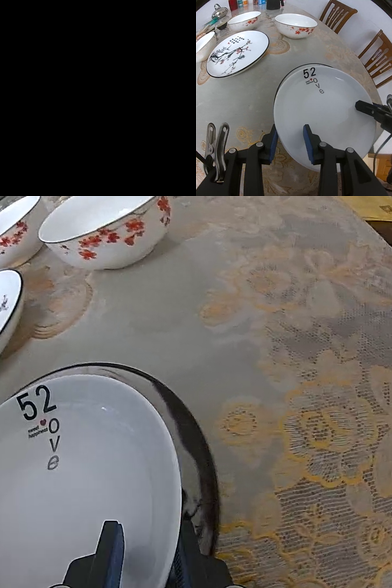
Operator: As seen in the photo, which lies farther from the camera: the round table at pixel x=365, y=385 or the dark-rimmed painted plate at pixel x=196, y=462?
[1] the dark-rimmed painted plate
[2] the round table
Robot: 2
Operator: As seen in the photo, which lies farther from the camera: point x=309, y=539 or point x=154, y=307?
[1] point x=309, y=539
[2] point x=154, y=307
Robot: 2
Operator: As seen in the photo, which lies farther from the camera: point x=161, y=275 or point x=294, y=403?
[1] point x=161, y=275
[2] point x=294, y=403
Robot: 1
